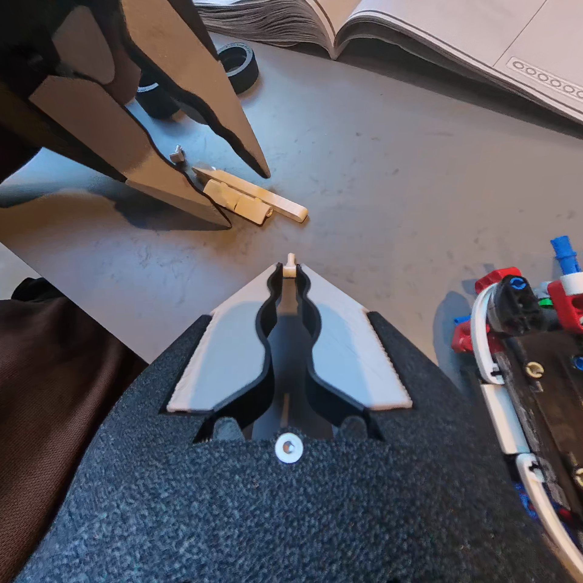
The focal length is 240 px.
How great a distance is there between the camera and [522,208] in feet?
0.47

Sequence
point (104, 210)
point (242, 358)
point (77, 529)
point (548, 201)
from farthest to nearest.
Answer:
point (104, 210)
point (548, 201)
point (242, 358)
point (77, 529)

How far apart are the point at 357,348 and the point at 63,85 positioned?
0.16 metres

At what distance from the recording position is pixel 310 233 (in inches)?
6.43

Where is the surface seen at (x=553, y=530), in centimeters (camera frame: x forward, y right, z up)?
(7.9, 8.5, -7.7)

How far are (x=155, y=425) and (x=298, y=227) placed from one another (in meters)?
0.14

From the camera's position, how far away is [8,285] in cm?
103.3

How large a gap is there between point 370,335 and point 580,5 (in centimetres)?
28.8

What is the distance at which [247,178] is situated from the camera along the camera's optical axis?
7.33 inches

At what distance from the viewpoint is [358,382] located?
0.229 ft

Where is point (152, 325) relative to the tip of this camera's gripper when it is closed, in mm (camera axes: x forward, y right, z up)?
(12, -93, -37)

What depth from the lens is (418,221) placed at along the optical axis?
152 millimetres

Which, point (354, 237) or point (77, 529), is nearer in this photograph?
point (77, 529)

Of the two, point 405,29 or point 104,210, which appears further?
point 104,210

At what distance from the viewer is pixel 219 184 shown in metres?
0.18

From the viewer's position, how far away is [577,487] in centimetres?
7.6

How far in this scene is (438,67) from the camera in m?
0.18

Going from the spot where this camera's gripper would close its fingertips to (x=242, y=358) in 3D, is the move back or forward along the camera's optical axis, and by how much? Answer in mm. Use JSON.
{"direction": "back", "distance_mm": 76}

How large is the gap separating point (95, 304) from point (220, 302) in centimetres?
9.8

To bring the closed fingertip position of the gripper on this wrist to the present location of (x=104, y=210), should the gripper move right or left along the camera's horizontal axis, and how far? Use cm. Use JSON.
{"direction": "left", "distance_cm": 15.5}

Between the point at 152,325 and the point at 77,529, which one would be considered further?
the point at 152,325

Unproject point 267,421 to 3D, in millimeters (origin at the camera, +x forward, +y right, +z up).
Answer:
(134, -13, -72)

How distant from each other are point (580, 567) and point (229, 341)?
129 millimetres

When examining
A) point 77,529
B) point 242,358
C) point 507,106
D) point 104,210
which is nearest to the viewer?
point 77,529

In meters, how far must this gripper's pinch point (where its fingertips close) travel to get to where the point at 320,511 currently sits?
0.12

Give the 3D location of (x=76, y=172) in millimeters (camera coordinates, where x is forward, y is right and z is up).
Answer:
(224, -197, 109)

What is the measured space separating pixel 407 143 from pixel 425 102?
3.8 cm
